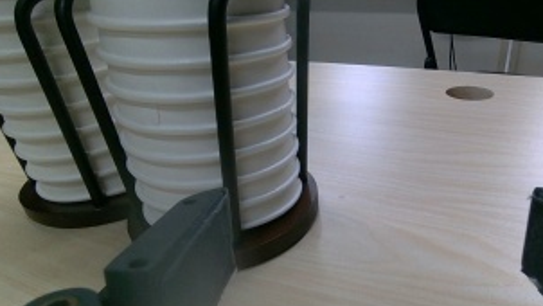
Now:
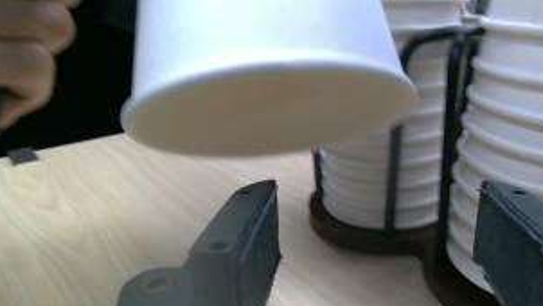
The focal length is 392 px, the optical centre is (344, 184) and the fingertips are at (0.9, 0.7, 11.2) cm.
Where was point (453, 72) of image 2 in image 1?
[67, 32]
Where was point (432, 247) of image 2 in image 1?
[137, 207]
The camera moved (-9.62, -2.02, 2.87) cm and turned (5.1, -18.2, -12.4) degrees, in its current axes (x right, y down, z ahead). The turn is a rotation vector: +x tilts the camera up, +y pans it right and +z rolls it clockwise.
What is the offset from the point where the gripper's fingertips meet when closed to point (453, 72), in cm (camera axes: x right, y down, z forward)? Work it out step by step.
Same point in image 1: (67, 32)
Lens distortion: small
Without the rotation = (67, 32) rotated by (-5.1, 18.2, 12.4) degrees = (256, 54)
Shift in x = 256 - 453 = -197 px
Pixels from centre = 256 - 344 = -88 px
Depth = (focal length * move right - pixels from centre * move ahead) / shift = (392 * (-9.62) - (-88) * 2.87) / (-197) = (-3771.04 - (-252.56)) / (-197) = -3518.48 / (-197) = 17.9 cm
Right of the camera = (x - centre x) * depth / focal length = (453 - 344) * 17.9 / 392 = 5.0 cm
Down from the camera = (y - centre y) * depth / focal length = (72 - 184) * 17.9 / 392 = -5.1 cm
Offset = (right, down, depth) - fingertips = (5.0, -5.1, 17.9) - (0.9, 0.7, 11.2) = (4.1, -5.8, 6.7) cm
Would the fingertips close on that exact spot? no
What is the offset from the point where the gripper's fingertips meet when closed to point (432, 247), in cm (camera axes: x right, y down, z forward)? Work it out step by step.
Same point in image 1: (137, 207)
Lens distortion: small
Without the rotation = (137, 207) rotated by (-5.1, 18.2, 12.4) degrees = (272, 210)
Shift in x = 272 - 432 = -160 px
Pixels from centre = 272 - 344 = -72 px
Depth = (focal length * move right - pixels from centre * move ahead) / shift = (392 * (-9.62) - (-72) * 2.87) / (-160) = (-3771.04 - (-206.64)) / (-160) = -3564.4 / (-160) = 22.3 cm
Right of the camera = (x - centre x) * depth / focal length = (432 - 344) * 22.3 / 392 = 5.0 cm
Down from the camera = (y - centre y) * depth / focal length = (247 - 184) * 22.3 / 392 = 3.6 cm
Offset = (right, down, depth) - fingertips = (5.0, 3.6, 22.3) - (0.9, 0.7, 11.2) = (4.1, 2.9, 11.1) cm
Would the fingertips close on that exact spot? no
